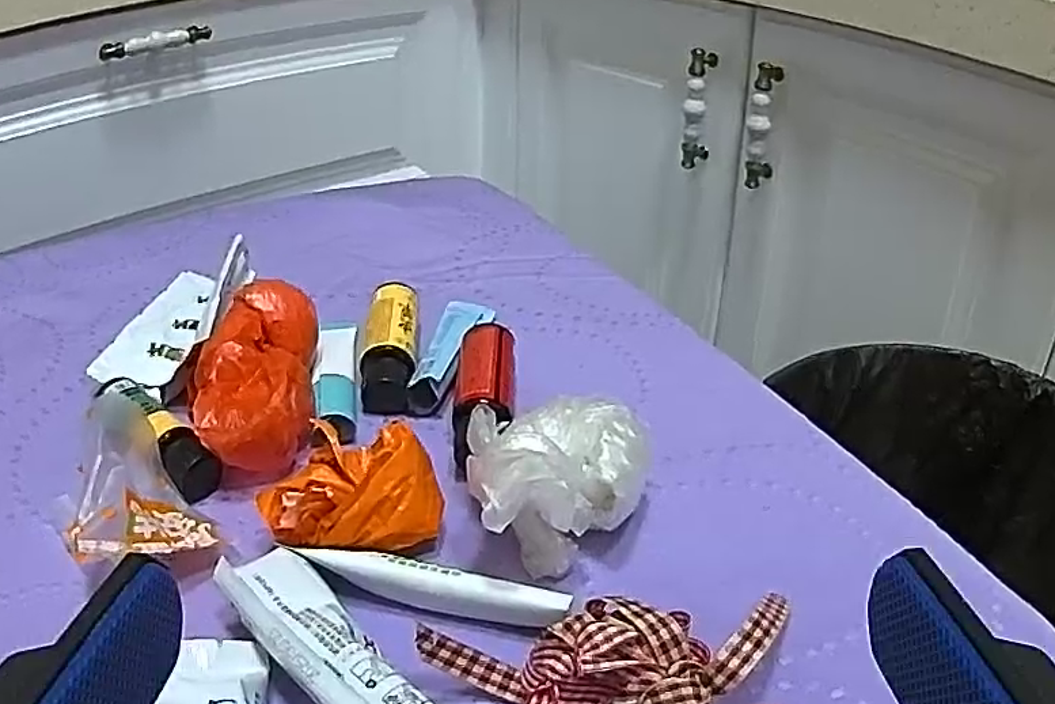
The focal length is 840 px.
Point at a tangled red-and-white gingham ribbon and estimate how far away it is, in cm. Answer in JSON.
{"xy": [648, 688], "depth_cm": 20.2}
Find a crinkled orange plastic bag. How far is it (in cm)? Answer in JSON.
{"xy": [363, 498], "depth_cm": 25.8}
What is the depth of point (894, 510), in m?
0.290
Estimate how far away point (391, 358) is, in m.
0.343
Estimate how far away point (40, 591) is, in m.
0.241
